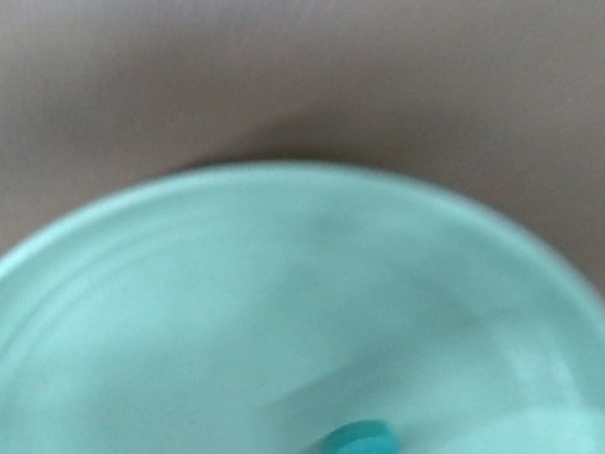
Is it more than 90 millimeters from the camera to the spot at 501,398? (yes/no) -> Yes.
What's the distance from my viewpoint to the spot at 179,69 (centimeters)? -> About 15 centimeters.
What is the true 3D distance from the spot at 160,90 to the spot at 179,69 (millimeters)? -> approx 6 millimeters
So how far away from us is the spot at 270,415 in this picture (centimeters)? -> The camera is 17 centimeters from the spot at 270,415.
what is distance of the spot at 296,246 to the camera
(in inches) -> Roughly 6 inches.
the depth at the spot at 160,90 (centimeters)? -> The spot at 160,90 sits about 16 centimeters away.
